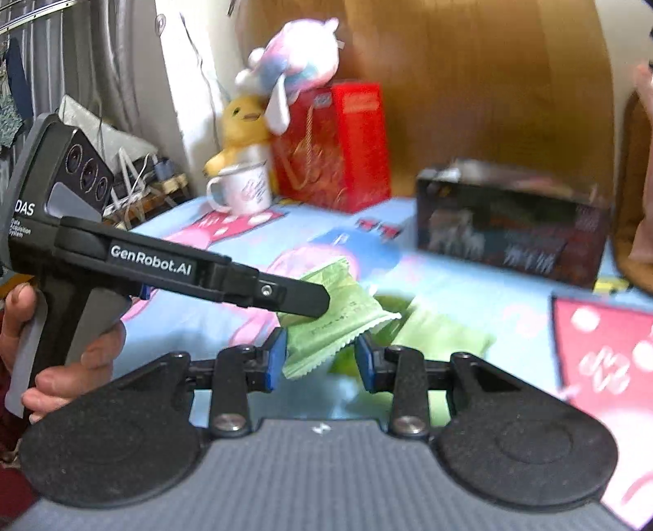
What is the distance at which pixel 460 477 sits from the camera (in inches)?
1.50

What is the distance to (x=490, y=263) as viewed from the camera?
27.6cm

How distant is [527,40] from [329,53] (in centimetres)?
31.0

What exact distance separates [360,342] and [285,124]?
1.325 ft

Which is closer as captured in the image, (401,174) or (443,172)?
(443,172)

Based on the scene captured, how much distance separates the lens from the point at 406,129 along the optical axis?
45.7 cm

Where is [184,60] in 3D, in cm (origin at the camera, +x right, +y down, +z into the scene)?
(-38.5, -56.0, 63.3)

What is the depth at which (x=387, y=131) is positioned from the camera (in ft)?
1.587

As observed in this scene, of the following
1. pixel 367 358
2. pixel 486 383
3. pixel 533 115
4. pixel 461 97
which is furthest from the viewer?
pixel 461 97

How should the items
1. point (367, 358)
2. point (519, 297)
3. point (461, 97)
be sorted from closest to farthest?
point (367, 358)
point (519, 297)
point (461, 97)

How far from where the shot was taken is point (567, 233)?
210 mm

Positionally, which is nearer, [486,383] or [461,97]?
[486,383]

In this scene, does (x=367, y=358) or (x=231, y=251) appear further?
(x=231, y=251)

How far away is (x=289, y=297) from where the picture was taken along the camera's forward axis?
5.52 inches

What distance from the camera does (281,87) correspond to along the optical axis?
0.411m

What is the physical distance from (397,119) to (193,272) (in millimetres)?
454

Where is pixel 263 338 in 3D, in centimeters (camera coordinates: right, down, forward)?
(-5.1, 5.9, 24.0)

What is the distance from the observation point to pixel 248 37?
22.28 inches

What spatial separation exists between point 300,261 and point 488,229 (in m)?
0.204

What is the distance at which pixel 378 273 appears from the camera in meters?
0.298

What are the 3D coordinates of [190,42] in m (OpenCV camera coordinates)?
(-0.374, -0.619, 0.622)

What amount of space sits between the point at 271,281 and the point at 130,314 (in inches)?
10.46

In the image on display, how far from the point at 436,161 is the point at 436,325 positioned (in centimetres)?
36.0
